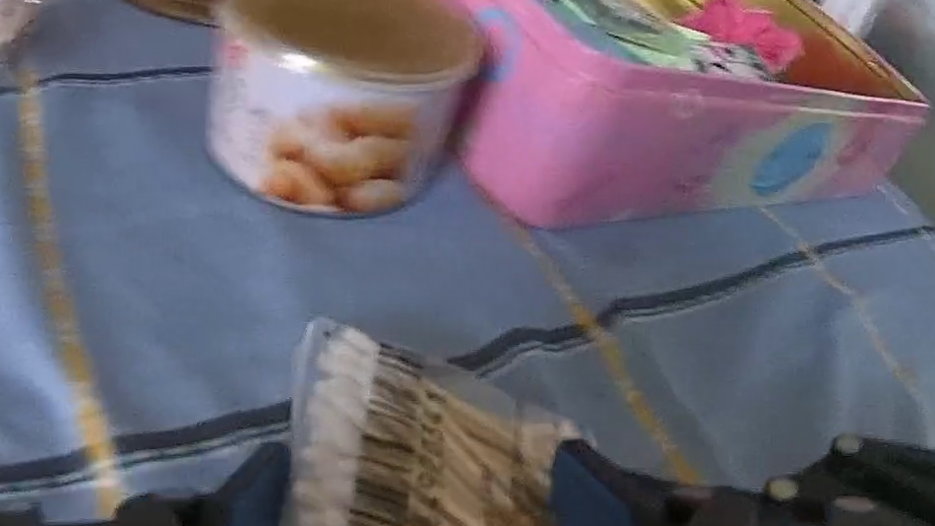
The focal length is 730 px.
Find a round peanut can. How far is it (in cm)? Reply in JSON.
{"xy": [343, 71], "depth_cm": 19.7}
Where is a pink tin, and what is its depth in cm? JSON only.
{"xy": [573, 133], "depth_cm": 23.2}
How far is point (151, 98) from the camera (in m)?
0.249
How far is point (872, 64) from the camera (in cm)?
39.5
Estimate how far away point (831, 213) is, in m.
0.351
